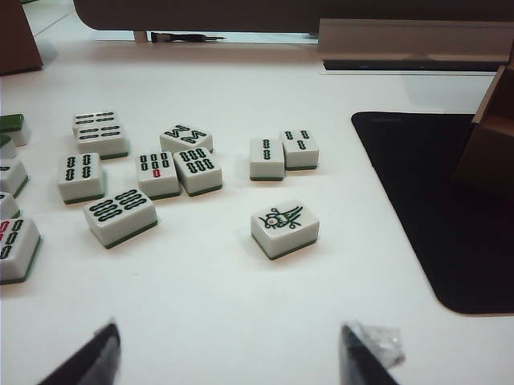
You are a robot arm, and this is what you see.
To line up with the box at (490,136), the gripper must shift right.
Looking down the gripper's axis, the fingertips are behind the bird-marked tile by 15.5 cm.
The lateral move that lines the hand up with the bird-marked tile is 2.4 cm right.
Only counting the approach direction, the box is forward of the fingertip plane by 23.1 cm.
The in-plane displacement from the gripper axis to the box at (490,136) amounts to 19.8 cm right and 2.9 cm down.
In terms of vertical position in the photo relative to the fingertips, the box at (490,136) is further up.
